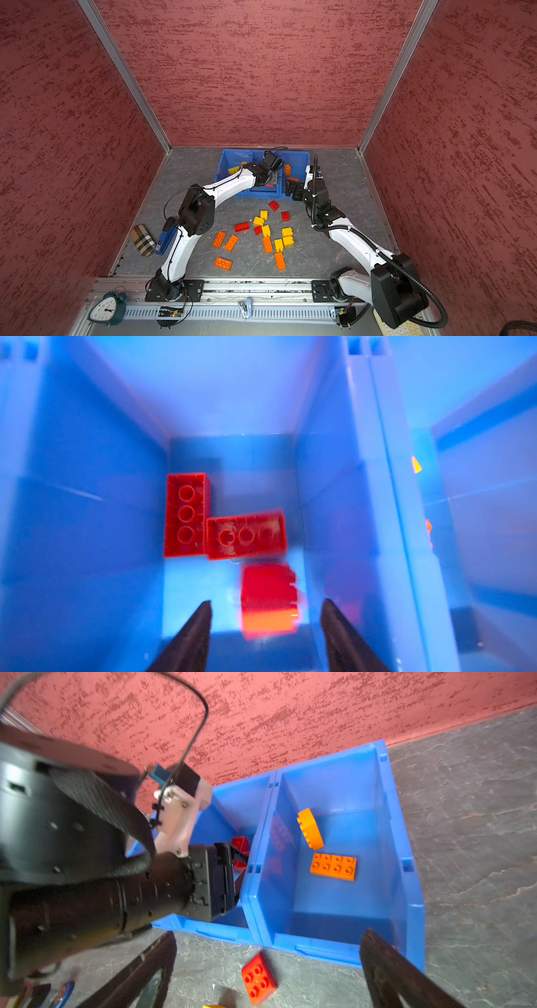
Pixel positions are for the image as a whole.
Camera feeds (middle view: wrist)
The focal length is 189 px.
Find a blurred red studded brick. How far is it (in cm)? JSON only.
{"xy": [268, 591], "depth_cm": 13.4}
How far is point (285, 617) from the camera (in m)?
0.126
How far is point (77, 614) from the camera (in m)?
0.087
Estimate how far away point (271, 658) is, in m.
0.158
